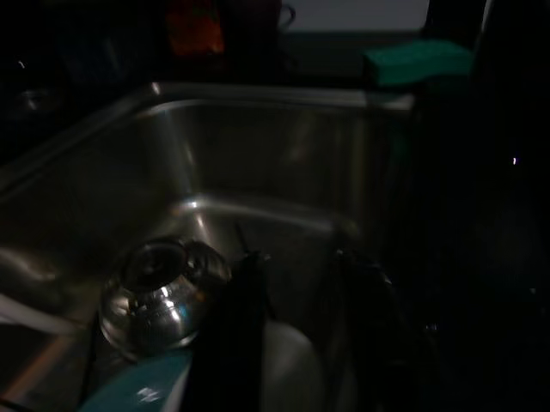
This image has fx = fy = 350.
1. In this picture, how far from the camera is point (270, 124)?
approx. 47.2 cm
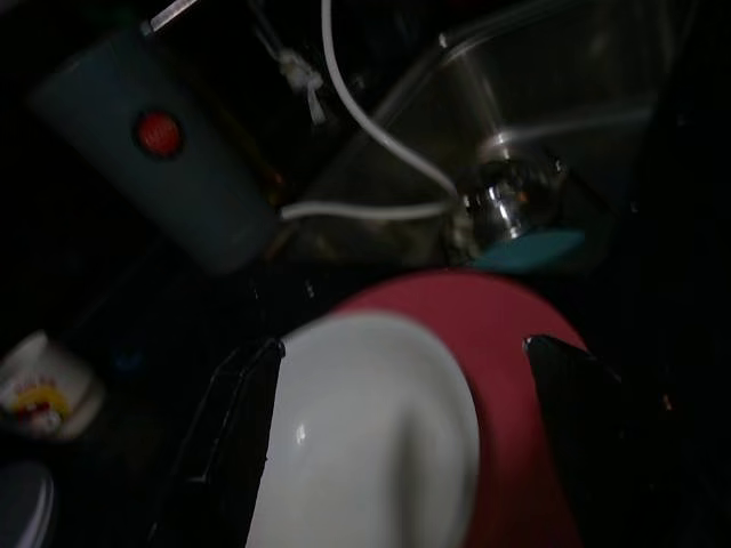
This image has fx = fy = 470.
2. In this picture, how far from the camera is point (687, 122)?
approx. 29.5 cm
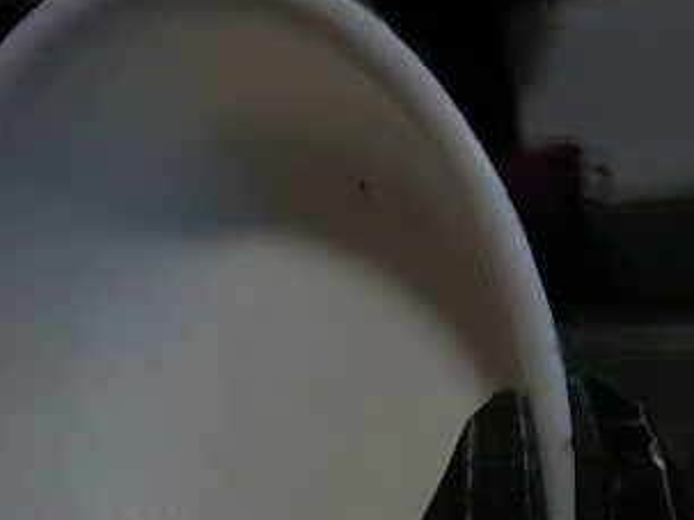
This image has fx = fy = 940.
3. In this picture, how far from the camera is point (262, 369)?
approx. 14.9 cm
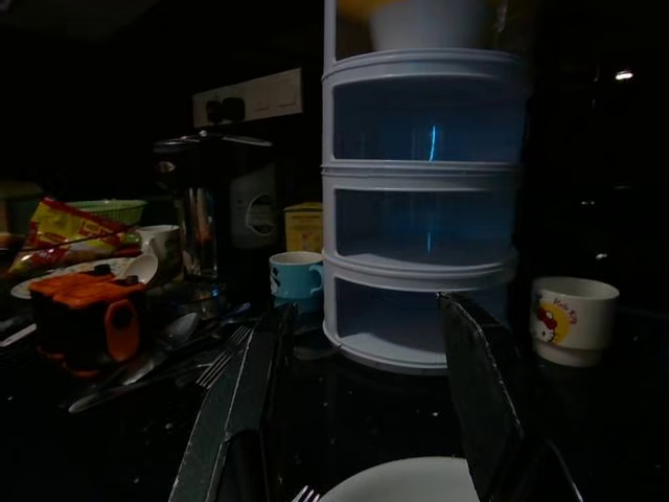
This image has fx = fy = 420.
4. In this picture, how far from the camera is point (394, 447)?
approx. 33.2 cm
